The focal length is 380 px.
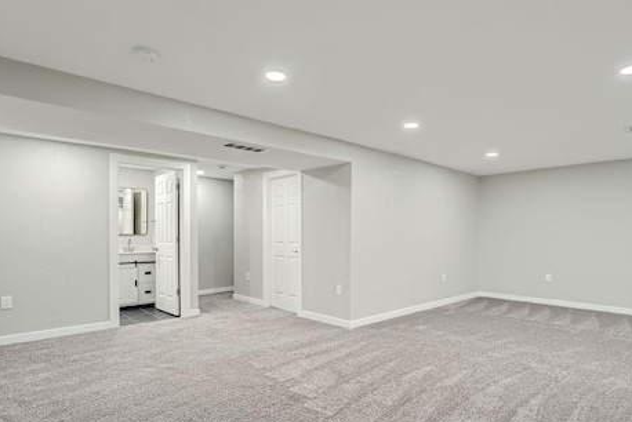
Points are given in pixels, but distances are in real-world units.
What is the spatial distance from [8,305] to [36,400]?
1.88 metres

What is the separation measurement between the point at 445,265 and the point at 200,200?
4794 mm

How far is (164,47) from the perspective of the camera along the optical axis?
8.16 feet

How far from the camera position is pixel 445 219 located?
6.27m

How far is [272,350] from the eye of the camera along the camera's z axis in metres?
3.81

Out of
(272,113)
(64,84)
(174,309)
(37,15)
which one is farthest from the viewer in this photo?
(174,309)

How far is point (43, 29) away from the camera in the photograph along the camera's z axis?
234 cm

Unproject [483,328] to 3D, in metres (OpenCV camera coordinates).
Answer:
(2.16, 1.51, 4.52)

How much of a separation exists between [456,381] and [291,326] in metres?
2.41

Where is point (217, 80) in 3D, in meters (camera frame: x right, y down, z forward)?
(-0.71, -0.96, 2.95)

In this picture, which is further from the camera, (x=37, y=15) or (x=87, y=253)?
(x=87, y=253)

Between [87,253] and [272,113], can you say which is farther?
[87,253]

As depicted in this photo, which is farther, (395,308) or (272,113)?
(395,308)

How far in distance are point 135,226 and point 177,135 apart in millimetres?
3934

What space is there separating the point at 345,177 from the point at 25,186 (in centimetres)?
356

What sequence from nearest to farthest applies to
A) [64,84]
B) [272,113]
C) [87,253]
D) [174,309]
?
[64,84] → [272,113] → [87,253] → [174,309]

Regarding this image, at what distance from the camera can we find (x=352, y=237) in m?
4.78

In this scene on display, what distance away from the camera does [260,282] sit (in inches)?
251

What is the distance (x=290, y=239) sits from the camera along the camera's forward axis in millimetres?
5846

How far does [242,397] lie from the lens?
8.96 feet

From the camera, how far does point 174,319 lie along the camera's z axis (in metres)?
5.33

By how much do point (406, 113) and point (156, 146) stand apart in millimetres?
2581

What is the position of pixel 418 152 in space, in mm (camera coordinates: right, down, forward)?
(1480, -817, 5269)
